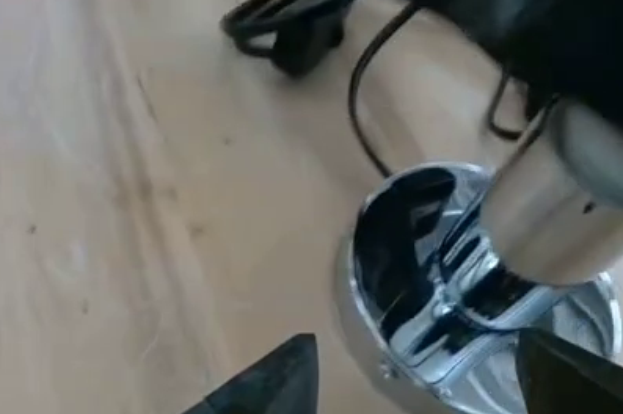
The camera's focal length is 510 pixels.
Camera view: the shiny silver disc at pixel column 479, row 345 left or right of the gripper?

right

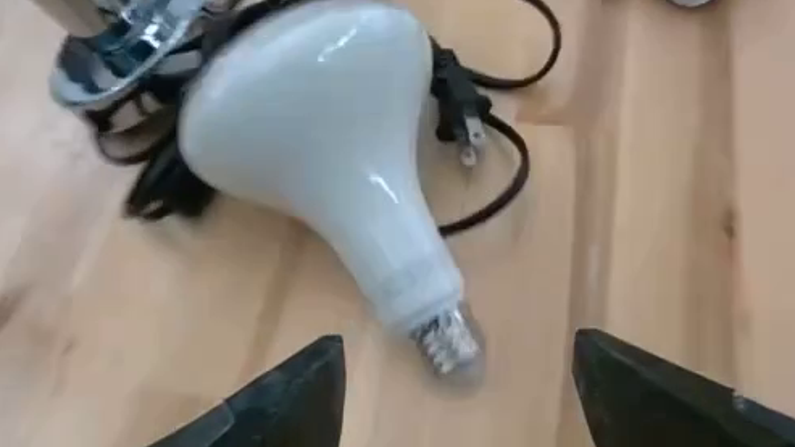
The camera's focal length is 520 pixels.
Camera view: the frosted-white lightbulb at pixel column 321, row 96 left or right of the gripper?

left

